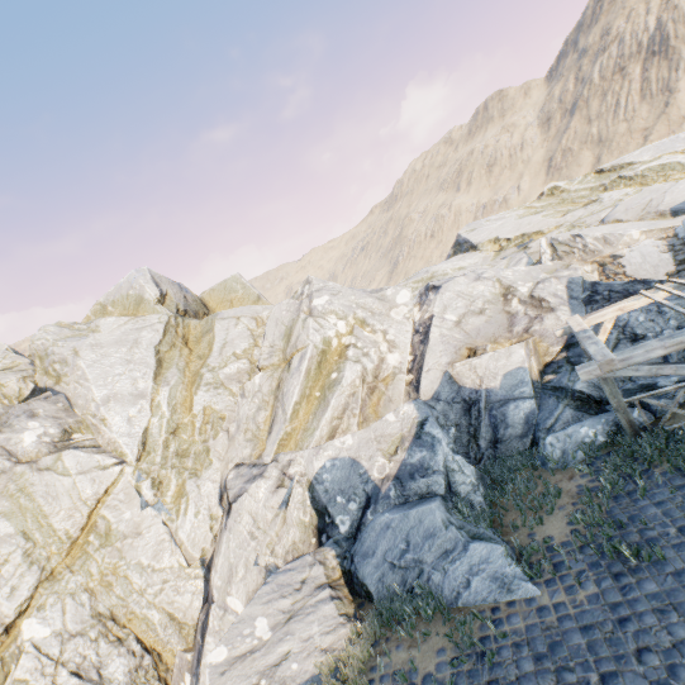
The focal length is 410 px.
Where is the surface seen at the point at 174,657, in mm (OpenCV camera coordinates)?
(-5503, 10212, 13362)

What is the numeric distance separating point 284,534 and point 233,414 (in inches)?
255

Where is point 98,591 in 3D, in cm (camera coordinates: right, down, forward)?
(-832, 844, 1377)

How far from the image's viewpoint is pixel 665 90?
50.3 meters

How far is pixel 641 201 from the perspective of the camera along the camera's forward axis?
54.4ft

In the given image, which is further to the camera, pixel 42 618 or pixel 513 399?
pixel 42 618

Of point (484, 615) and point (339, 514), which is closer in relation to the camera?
point (484, 615)

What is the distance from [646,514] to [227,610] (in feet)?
35.1

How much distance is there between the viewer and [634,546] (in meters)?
6.67

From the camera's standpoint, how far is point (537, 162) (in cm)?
7220

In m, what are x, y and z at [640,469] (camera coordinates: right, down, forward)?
(5.87, 2.48, 8.35)

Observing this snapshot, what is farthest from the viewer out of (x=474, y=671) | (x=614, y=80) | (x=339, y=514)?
(x=614, y=80)

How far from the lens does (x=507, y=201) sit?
70.6 metres

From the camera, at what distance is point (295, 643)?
797 cm

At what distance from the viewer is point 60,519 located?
14368 mm

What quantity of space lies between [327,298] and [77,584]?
43.8ft

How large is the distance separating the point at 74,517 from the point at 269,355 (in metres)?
9.05

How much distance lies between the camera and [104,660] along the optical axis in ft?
42.5

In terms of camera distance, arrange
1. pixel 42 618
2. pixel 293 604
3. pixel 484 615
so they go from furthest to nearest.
pixel 42 618
pixel 293 604
pixel 484 615

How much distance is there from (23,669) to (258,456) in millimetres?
9209

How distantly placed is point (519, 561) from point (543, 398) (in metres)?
5.31

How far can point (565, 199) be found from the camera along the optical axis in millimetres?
23297
